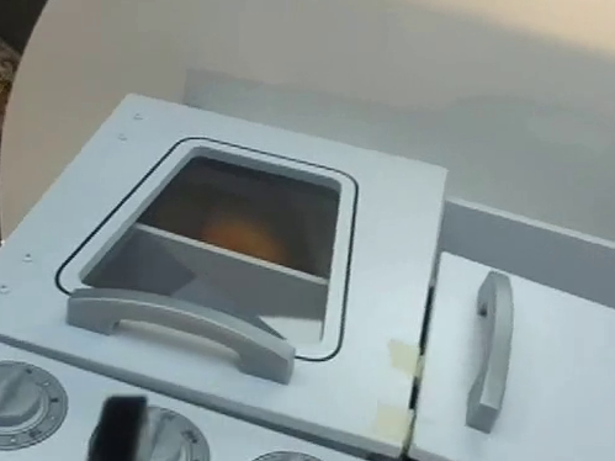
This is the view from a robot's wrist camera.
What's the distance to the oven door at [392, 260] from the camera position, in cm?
58.5 centimetres.

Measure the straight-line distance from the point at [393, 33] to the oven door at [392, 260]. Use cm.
20.6 centimetres.

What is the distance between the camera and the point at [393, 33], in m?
0.704 metres.

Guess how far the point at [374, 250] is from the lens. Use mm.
593 millimetres.

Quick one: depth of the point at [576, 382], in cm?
52.7 centimetres.

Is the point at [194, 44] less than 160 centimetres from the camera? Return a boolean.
True

